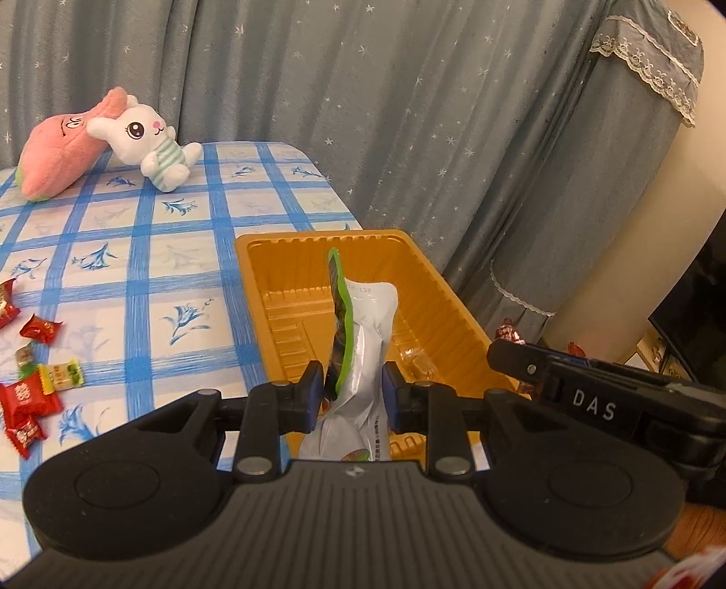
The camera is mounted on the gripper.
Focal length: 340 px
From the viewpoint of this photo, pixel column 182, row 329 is 0.310 m away.
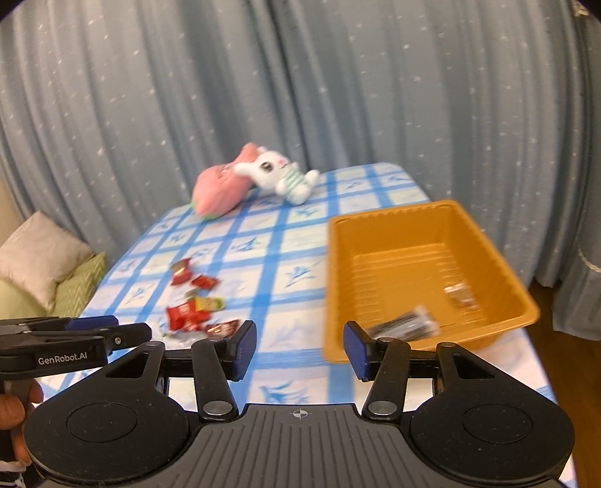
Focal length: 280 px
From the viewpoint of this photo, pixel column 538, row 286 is 1.083 m away.
